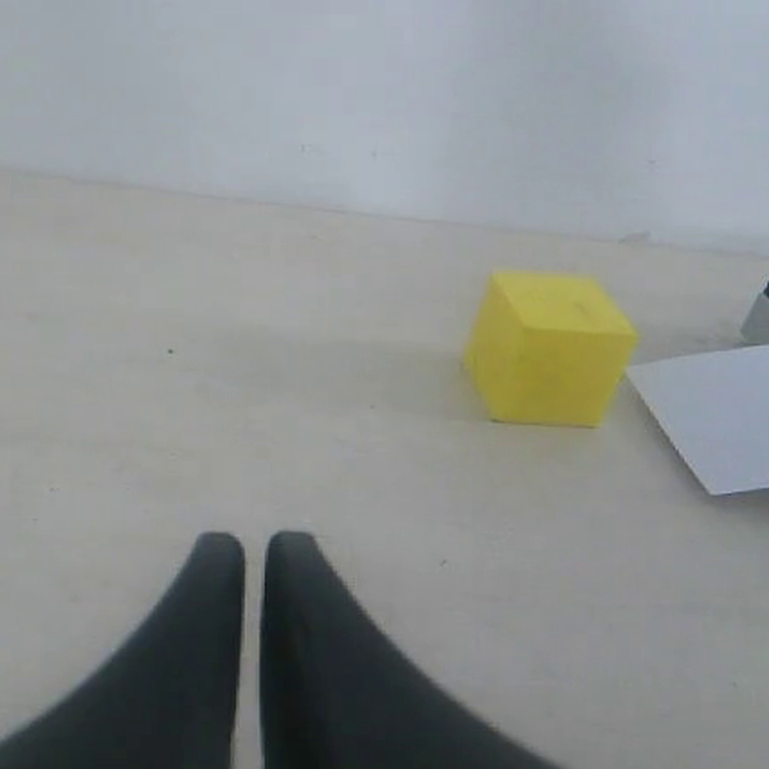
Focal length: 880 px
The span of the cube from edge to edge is 8.8cm.
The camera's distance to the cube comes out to 45.2cm.
